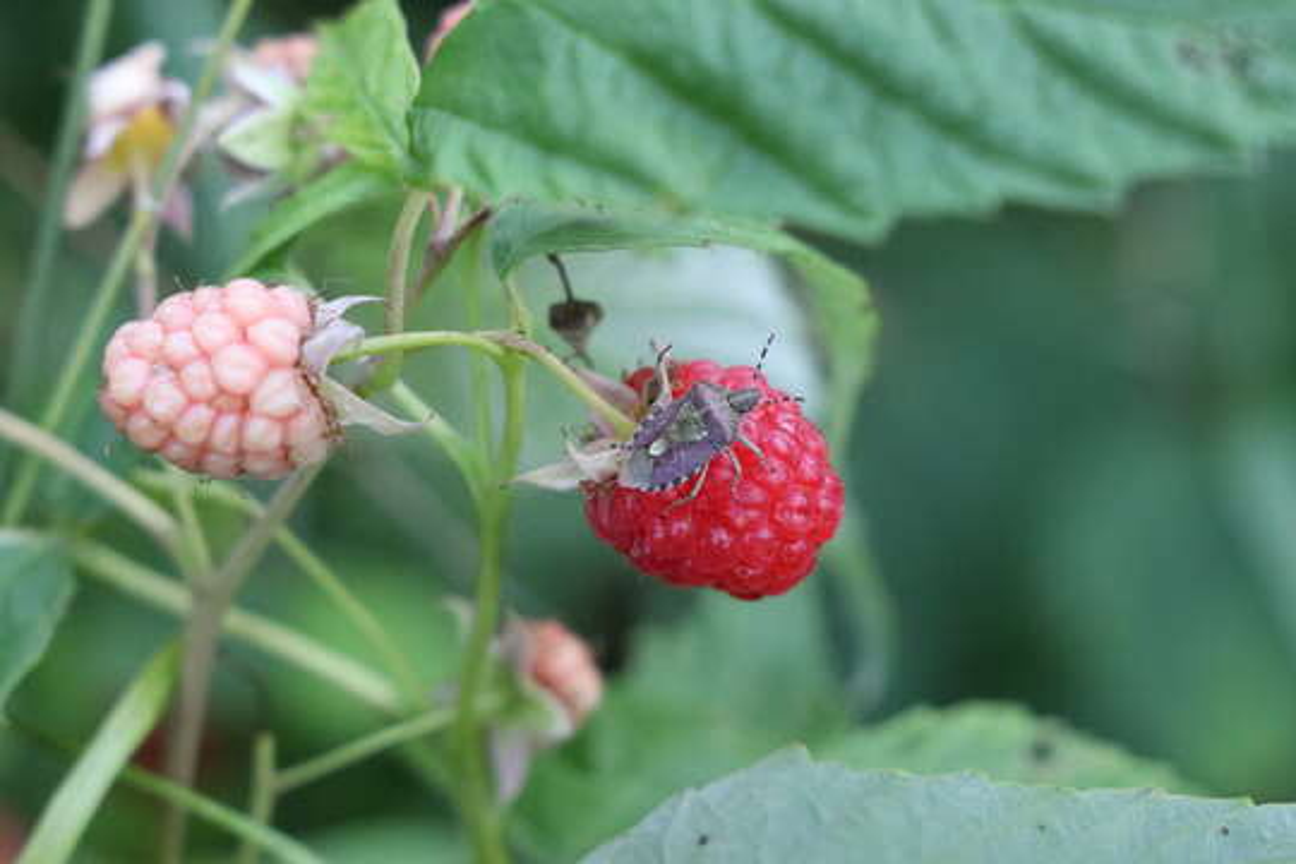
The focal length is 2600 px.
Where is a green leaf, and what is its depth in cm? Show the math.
Position in the image: (670, 231)
Edges: (507, 202), (872, 332)
Size in pixels = √((872 - 507)² + (332 - 202)²) = 387 px
Actual size ≈ 2.5 cm
Distance = focal length × actual size / size in pixels = 2600 × 2.5 / 387 = 16.8 cm
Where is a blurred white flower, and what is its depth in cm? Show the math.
Position in the image: (128, 138)
Edges: (87, 224), (152, 42)
Size in pixels = √((152 - 87)² + (224 - 42)²) = 193 px
Actual size ≈ 1.5 cm
Distance = focal length × actual size / size in pixels = 2600 × 1.5 / 193 = 20.2 cm
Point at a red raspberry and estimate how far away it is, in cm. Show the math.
Position in the image: (728, 510)
Edges: (618, 550), (826, 457)
Size in pixels = √((826 - 618)² + (550 - 457)²) = 228 px
Actual size ≈ 1.5 cm
Distance = focal length × actual size / size in pixels = 2600 × 1.5 / 228 = 17.1 cm
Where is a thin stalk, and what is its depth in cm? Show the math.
Position in the image: (241, 627)
Edges: (73, 550), (402, 704)
Size in pixels = √((402 - 73)² + (704 - 550)²) = 363 px
Actual size ≈ 2.9 cm
Distance = focal length × actual size / size in pixels = 2600 × 2.9 / 363 = 20.8 cm
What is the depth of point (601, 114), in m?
0.16
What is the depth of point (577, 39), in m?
0.16
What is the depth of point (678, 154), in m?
0.16
